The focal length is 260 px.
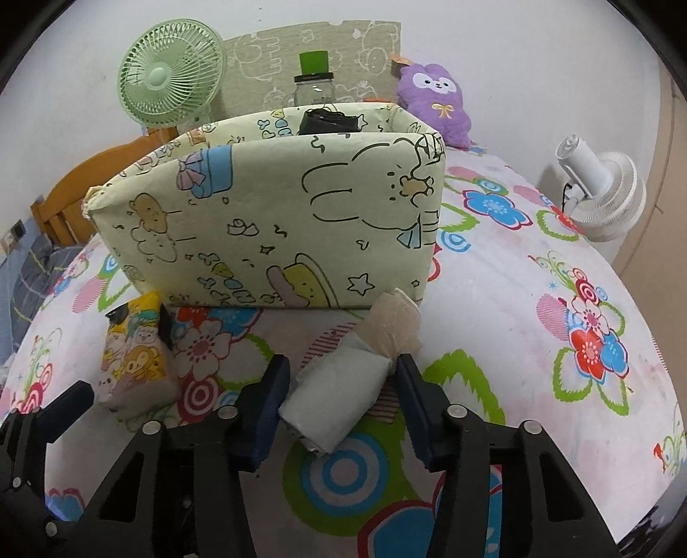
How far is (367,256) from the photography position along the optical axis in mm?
118

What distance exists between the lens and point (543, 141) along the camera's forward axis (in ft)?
1.572

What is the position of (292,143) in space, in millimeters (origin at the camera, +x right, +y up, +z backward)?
(-17, 53, -81)

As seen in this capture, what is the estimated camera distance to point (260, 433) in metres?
0.072

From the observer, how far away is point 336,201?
0.097 m

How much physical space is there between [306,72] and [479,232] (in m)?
0.406

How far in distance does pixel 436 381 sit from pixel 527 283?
11.0 cm

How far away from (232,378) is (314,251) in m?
0.079

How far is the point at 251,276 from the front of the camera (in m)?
0.132

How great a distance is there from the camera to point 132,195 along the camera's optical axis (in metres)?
0.088

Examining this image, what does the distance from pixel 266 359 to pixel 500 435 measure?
115 mm

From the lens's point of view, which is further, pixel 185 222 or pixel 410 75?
pixel 410 75

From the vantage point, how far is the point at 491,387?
0.370 feet

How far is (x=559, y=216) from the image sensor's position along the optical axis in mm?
235

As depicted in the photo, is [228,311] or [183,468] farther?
[228,311]

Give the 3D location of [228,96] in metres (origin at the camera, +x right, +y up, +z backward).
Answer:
(-0.266, 0.465, -0.452)

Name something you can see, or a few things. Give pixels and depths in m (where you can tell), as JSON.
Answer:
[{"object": "purple plush toy", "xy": [434, 103], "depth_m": 0.374}, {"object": "white fan", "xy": [601, 193]}, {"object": "yellow cartoon tissue pack", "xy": [138, 361], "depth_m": 0.105}, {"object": "green lid", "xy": [314, 63]}, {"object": "pale green cartoon-print fabric bin", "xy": [275, 219], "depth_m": 0.105}]

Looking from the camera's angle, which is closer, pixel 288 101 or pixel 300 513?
pixel 300 513
